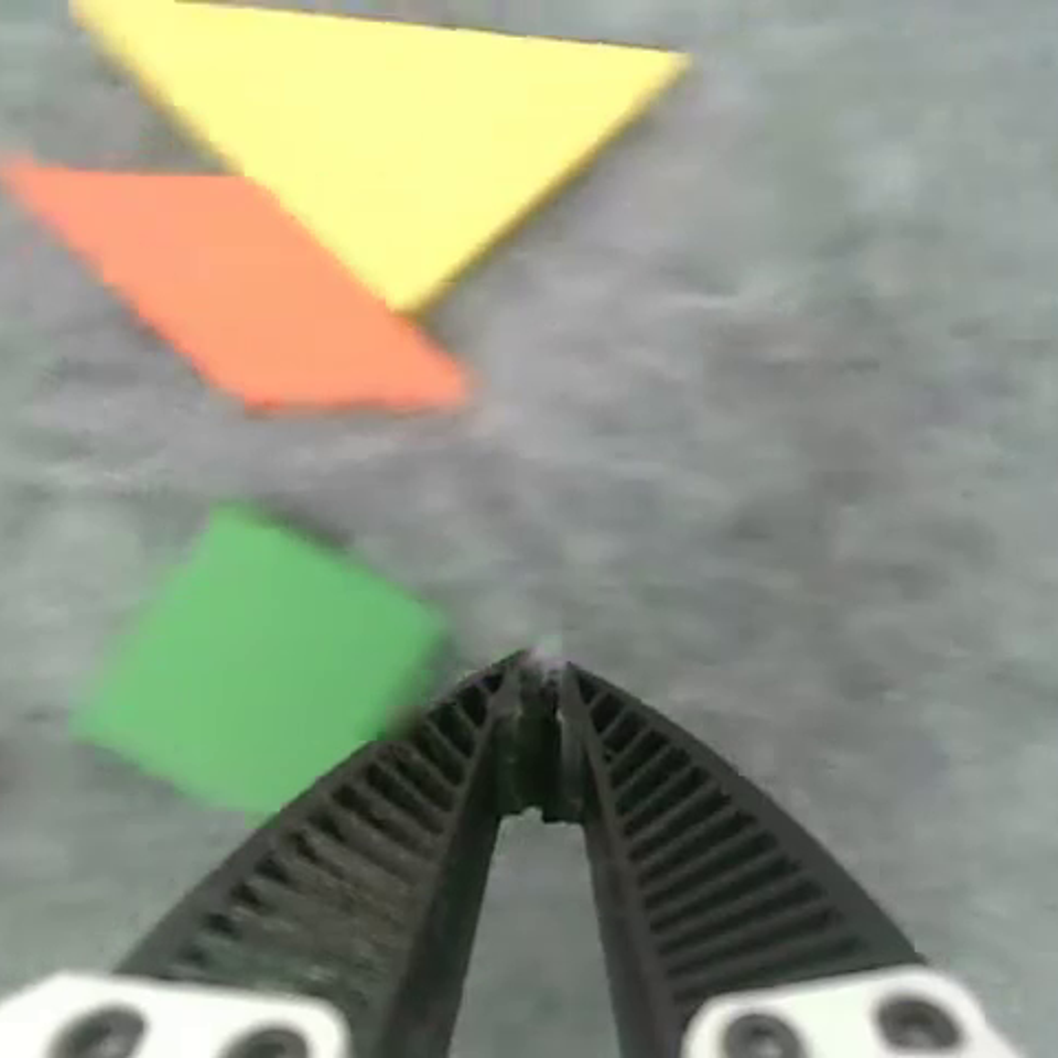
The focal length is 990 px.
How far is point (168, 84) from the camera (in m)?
0.15
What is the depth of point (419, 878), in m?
0.09
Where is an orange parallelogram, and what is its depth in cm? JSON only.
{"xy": [236, 289], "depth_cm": 14.8}
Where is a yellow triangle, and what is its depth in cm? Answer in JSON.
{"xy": [386, 120], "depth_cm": 16.0}
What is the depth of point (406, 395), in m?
0.15
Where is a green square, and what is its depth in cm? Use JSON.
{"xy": [254, 649], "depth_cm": 13.3}
